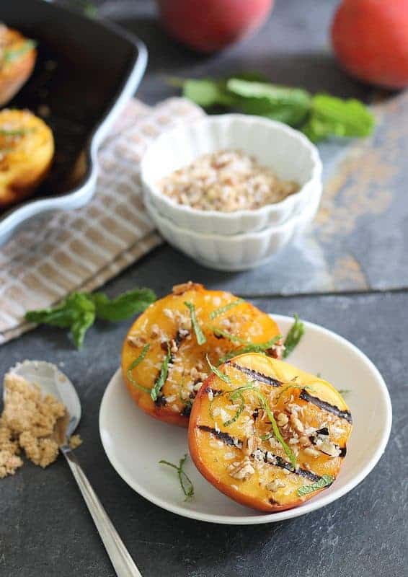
Q: From where this photo was taken, how far away is the white plate near (x=171, y=442)? Tell me briefly.
A: 19.9 in.
Q: What is the distance between the camera and the mint sprig near (x=283, y=104)? Tell me briefly.
A: That's 27.9 in.
Q: Distance of the white scalloped ramekin near (x=233, y=137) from the lens? Tell me briefly.
A: About 25.3 in from the camera.
Q: Is the spoon bowl near (x=52, y=387) or is the grilled peach half near (x=268, y=433) the farther one from the camera? Tell me briefly.
A: The spoon bowl is the more distant one.
Q: Looking at this photo, what's the depth of the point at (x=223, y=304)? Tell me briefly.
A: About 20.3 in from the camera.
Q: Please tell me the depth of the point at (x=81, y=253) as seen from the camera. Tell me briefly.
A: 24.3 in from the camera.
